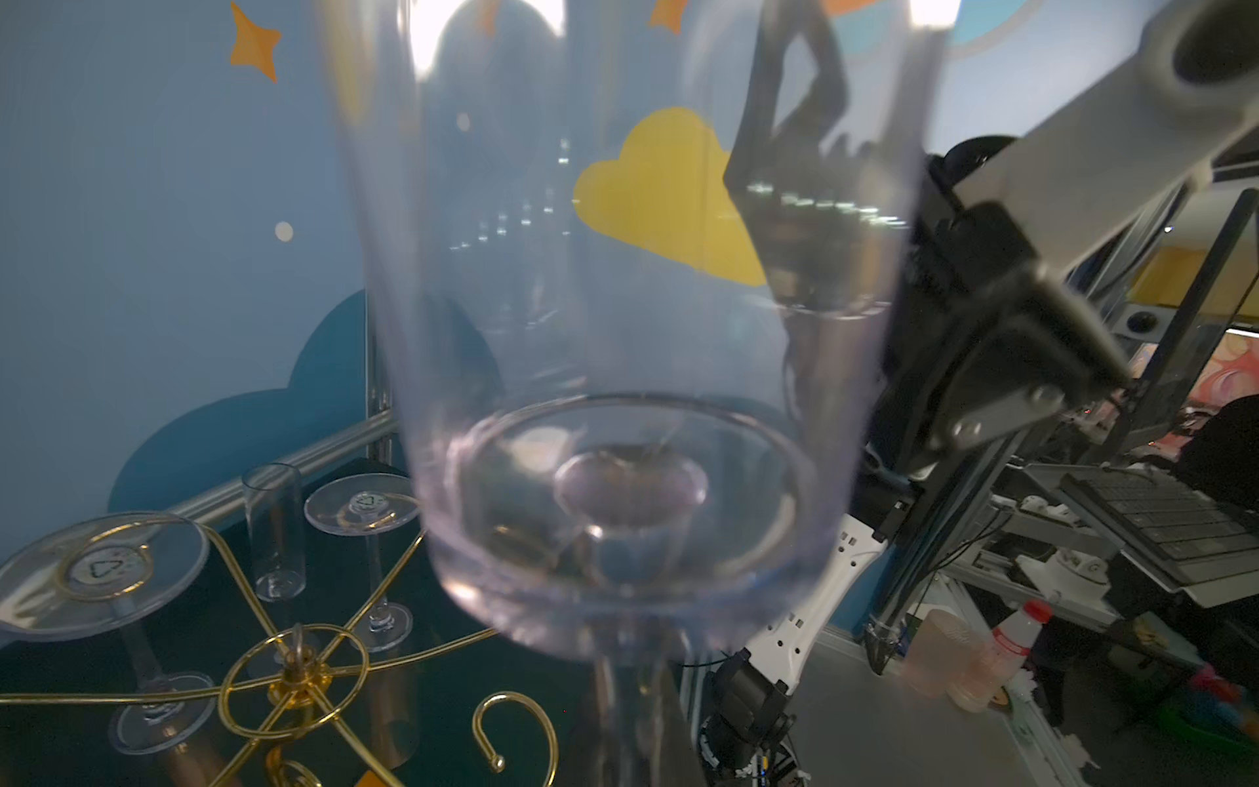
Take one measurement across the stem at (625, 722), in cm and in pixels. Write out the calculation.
True size: about 1.1 cm
Edge pixels: (600, 722), (661, 722)
Size in the image = 661 - 600 = 61 px
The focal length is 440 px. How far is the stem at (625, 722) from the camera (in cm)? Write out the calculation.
Distance from the camera = focal length * true size / size in the image = 440 * 1.1 / 61 = 7.9 cm
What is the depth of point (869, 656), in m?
0.783
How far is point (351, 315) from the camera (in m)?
0.772
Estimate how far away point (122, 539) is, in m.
0.221
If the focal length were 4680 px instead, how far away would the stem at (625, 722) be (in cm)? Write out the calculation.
Distance from the camera = focal length * true size / size in the image = 4680 * 1.1 / 61 = 84.4 cm
